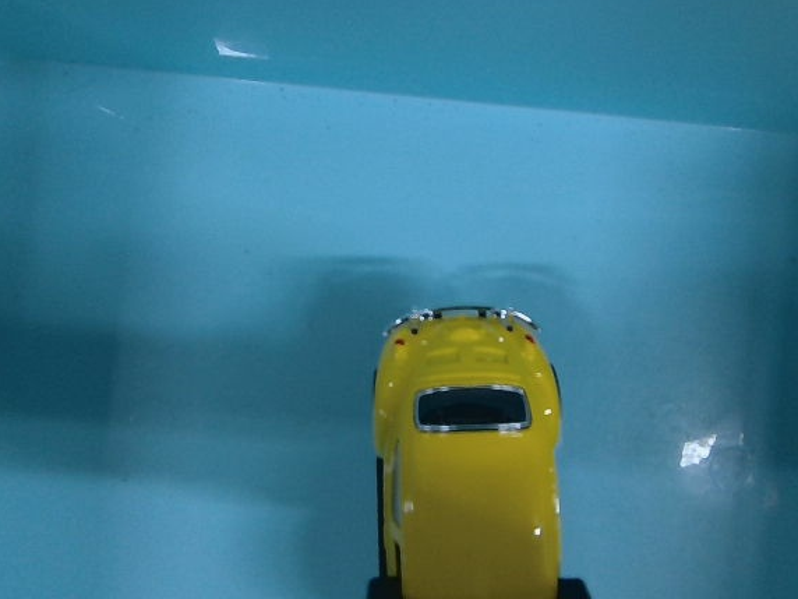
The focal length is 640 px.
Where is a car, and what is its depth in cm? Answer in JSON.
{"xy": [468, 407], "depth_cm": 13.4}
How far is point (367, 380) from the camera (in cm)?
20.8
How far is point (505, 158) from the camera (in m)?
0.209
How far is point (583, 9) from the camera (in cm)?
14.1
